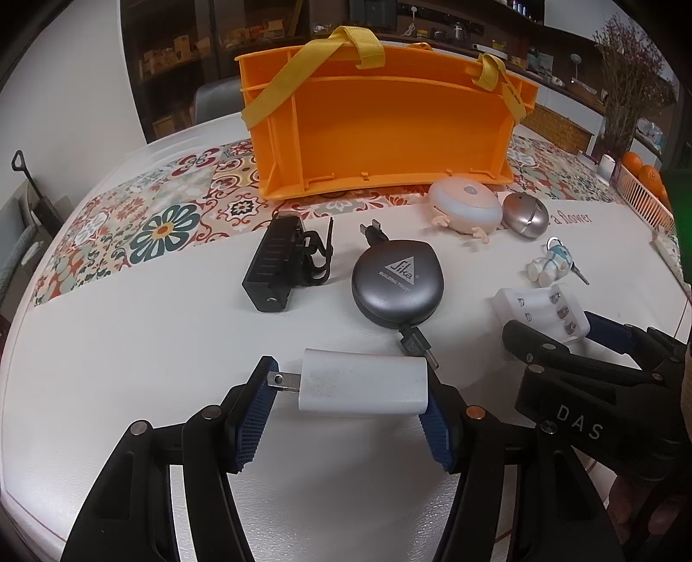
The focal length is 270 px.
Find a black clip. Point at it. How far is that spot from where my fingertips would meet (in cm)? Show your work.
Where the fingertips would meet: at (342, 363), depth ≈ 13.1 cm
Black clip: at (282, 264), depth ≈ 15.3 cm
Ahead = object depth - fingertip depth = 15.3 - 13.1 = 2.2 cm
Right of the fingertips ≈ -3.5 cm
Down from the fingertips ≈ -5.2 cm
Straight-line distance = sqrt(ahead^2 + right^2 + down^2) = sqrt(2.2^2 + (-3.5)^2 + (-5.2)^2) = 6.6 cm
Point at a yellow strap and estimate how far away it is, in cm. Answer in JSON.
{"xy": [303, 69], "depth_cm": 13.3}
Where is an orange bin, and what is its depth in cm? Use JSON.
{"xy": [414, 119], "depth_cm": 19.6}
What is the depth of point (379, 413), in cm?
8.5
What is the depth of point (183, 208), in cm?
25.1
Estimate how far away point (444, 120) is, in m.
0.198
